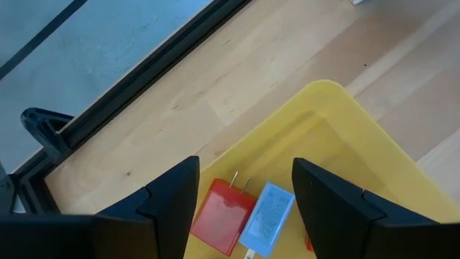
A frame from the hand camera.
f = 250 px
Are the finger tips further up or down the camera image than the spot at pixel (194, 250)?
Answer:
Up.
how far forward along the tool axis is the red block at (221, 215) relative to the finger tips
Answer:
8.8 centimeters.
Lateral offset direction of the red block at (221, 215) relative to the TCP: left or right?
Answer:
Left.
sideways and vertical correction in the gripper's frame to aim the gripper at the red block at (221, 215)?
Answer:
Left 1.1 centimeters, down 10.1 centimeters.
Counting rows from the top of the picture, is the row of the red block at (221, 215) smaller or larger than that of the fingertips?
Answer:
Larger.
